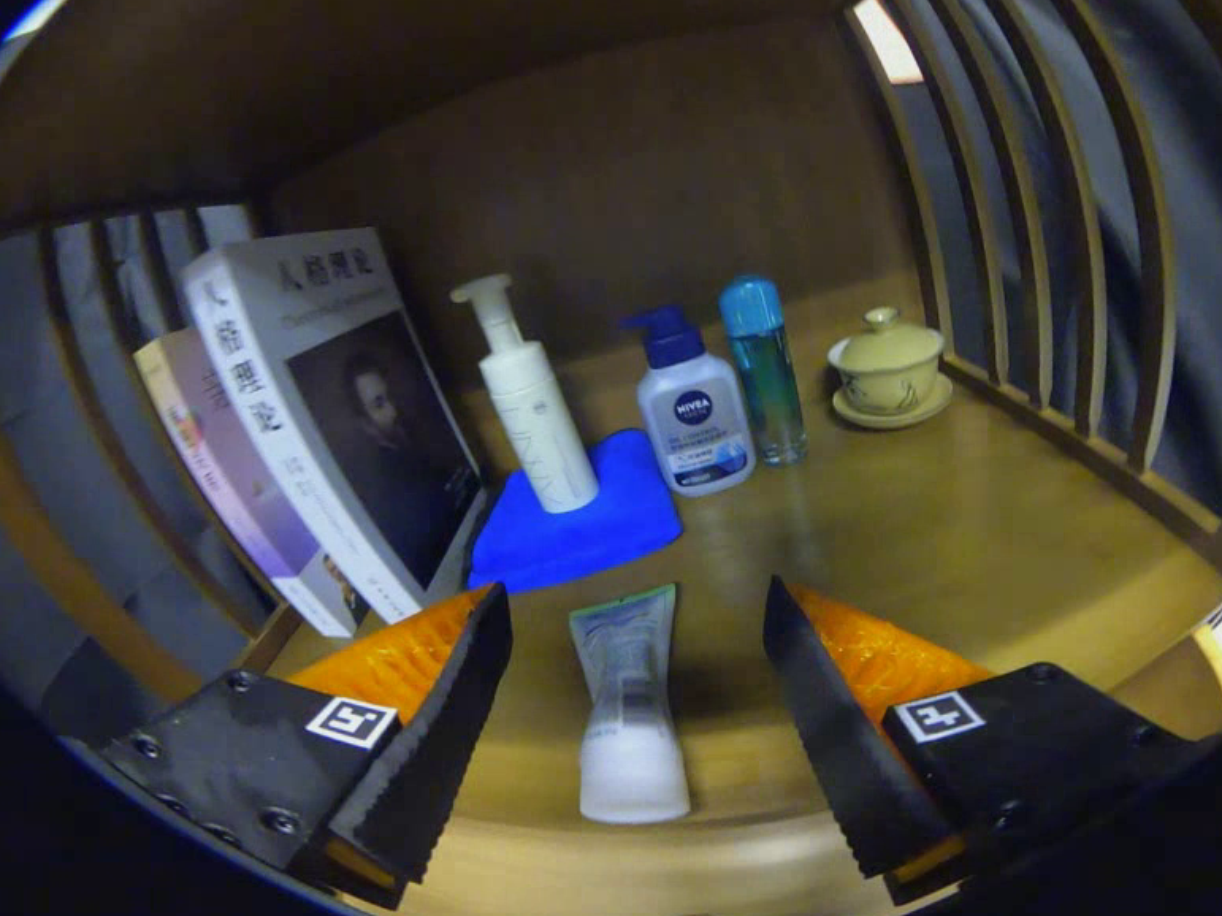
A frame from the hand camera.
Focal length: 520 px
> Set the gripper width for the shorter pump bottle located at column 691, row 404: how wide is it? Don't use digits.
sixty-two millimetres
